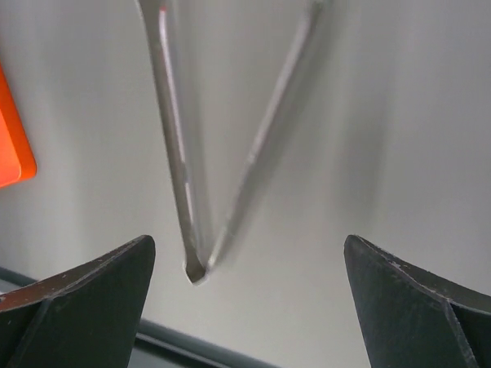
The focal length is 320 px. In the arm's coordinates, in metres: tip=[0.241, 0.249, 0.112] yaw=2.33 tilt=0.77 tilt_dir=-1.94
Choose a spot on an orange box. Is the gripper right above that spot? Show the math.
Orange box: pixel (15, 158)
Going straight down, the gripper lands at: (300, 202)
Offset right in the image: about -0.296 m
Offset up in the image: about 0.024 m
Image right, in the arm's axes = (cos(yaw), sin(yaw)) = (cos(2.33), sin(2.33)) = (-0.688, 0.725)
Image up, in the arm's axes = (-sin(yaw), cos(yaw)) = (-0.725, -0.688)
Move = offset right * image right + offset up * image up = -0.296 * (-0.688, 0.725) + 0.024 * (-0.725, -0.688) = (0.186, -0.231) m
Goal = tip + move = (0.241, 0.249) + (0.186, -0.231) = (0.427, 0.018) m
Length of the move = sqrt(0.186^2 + (-0.231)^2) = 0.297 m
Lined up (within 0.02 m)? 0.297 >= 0.02, so no
